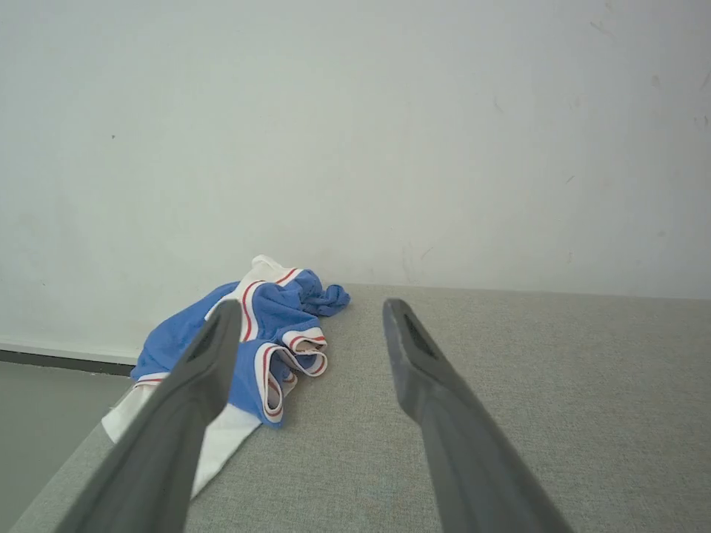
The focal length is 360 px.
### From the camera's viewpoint, is the grey table seen at (557,386) closer in than the wall seen at (327,133)? Yes or no?
yes

### Please compare point (247,63) and the garment seen at (279,314) and say which is nearer to the camera.
garment seen at (279,314)

### What's the camera depth reading for point (346,53), in centimeters? Leave out the unit.
53.3

